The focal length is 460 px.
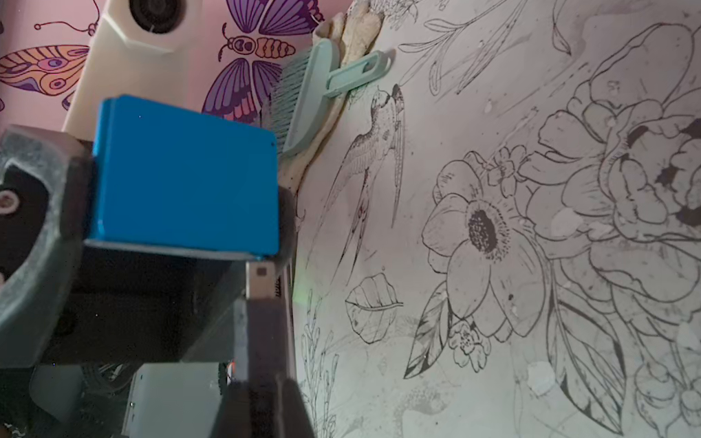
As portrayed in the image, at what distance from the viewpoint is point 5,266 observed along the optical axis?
116 millimetres

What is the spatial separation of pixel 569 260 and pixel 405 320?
9.8 centimetres

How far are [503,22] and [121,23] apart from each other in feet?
0.70

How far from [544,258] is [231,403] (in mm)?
164

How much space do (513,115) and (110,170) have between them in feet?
0.71

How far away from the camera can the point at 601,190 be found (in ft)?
0.67

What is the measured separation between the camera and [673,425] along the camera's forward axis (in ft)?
0.55

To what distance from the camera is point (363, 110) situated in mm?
391

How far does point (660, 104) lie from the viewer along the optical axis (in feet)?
0.63

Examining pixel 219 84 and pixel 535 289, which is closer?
pixel 535 289

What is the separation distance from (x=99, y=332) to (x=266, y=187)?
0.273ft

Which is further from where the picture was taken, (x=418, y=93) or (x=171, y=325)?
(x=418, y=93)

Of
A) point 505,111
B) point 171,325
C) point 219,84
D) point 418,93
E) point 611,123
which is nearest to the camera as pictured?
point 171,325

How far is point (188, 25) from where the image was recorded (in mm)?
164

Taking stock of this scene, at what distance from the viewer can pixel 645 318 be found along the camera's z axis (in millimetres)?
181

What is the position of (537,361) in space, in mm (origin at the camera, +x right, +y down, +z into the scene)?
(69, 49, 208)

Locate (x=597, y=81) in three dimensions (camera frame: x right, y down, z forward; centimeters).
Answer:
(10.3, -5.7, 21.7)

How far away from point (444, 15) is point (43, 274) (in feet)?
1.01

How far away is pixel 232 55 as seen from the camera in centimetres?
59.0

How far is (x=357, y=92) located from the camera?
0.41 m

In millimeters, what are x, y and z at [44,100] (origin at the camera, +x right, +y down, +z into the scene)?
(-441, -157, 584)

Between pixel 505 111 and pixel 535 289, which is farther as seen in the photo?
pixel 505 111

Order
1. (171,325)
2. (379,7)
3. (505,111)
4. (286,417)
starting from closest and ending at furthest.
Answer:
(286,417)
(171,325)
(505,111)
(379,7)
